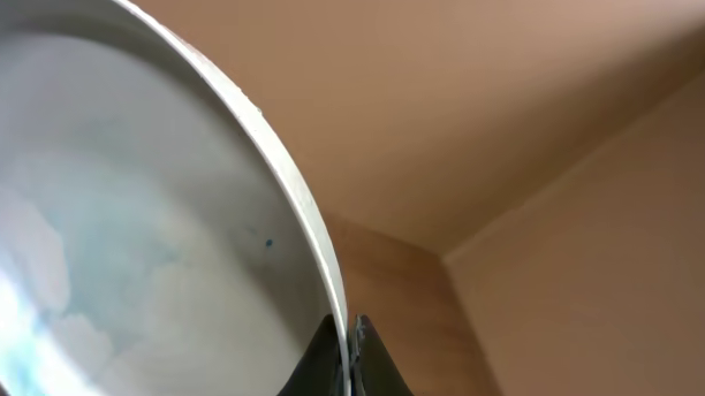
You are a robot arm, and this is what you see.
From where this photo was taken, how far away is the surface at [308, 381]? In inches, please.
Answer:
2.4 in
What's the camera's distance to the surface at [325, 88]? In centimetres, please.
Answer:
53.6 cm
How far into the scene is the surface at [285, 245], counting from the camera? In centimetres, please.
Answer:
10.0 cm
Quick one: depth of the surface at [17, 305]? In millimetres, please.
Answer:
139 mm
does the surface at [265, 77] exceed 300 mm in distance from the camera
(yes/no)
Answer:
yes
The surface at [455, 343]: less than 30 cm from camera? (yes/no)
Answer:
no
